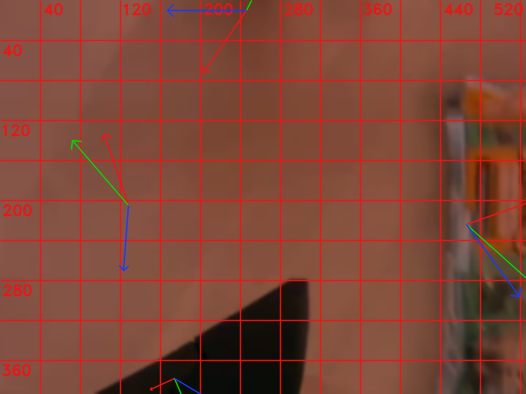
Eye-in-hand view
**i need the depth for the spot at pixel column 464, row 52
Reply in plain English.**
The depth is 140mm.

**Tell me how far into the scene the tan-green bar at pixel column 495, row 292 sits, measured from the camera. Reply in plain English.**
141mm.

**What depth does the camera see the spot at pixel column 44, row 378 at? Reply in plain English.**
I'd estimate 157mm.

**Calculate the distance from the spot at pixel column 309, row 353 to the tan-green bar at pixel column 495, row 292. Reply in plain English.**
Somewhere around 62mm.

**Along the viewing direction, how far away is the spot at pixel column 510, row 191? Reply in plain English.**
132mm, roughly.

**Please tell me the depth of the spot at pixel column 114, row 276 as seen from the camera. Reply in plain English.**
The camera is 150mm from the spot at pixel column 114, row 276.

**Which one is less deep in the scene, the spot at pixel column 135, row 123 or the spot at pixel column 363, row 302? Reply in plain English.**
That would be the spot at pixel column 135, row 123.

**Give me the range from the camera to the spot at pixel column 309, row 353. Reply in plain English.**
The depth is 164mm.

